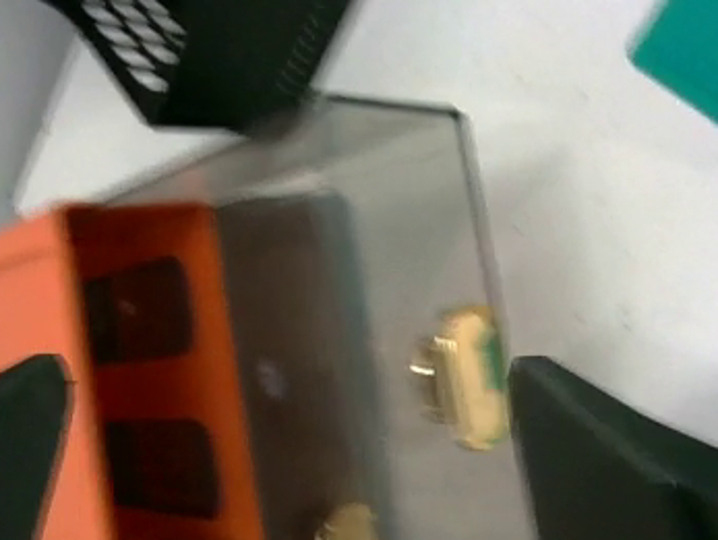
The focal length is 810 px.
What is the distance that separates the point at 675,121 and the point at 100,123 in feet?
1.374

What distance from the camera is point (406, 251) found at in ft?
0.722

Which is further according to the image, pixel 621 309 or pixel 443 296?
pixel 621 309

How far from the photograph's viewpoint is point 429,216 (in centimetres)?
23.0

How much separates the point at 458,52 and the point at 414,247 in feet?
0.509

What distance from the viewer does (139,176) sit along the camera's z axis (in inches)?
21.40

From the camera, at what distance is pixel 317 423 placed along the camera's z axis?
1.203ft

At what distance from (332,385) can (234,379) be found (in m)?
0.055

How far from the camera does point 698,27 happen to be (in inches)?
10.86

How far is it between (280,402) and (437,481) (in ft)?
0.484

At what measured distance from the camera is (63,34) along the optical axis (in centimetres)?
63.5

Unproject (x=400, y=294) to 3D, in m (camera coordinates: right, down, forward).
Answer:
(0.011, 0.007, 0.216)

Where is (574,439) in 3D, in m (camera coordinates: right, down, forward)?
(0.030, 0.024, 0.114)

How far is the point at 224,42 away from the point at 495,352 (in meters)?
0.206

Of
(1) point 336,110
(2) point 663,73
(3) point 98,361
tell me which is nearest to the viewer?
(1) point 336,110

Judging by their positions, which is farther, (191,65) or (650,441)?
(191,65)

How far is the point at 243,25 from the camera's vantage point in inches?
13.99

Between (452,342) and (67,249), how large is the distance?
0.158 m

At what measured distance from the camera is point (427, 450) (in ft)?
0.703

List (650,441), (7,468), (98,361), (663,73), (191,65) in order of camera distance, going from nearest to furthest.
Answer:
(650,441) → (7,468) → (663,73) → (191,65) → (98,361)

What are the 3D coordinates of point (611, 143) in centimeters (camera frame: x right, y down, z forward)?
(9.3, -4.6, 30.4)

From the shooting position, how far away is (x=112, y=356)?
1.290 ft

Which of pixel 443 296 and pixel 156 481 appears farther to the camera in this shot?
pixel 156 481
